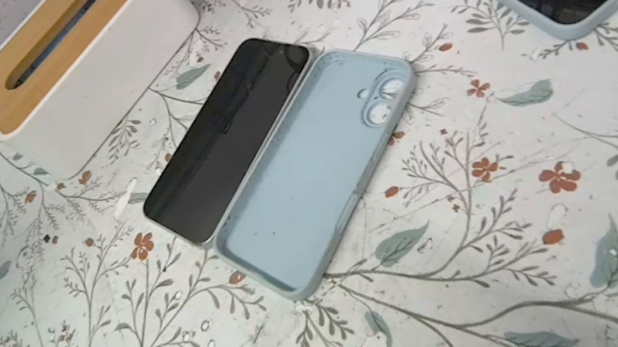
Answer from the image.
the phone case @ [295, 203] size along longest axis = 0.154 metres
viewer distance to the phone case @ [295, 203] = 0.314 metres
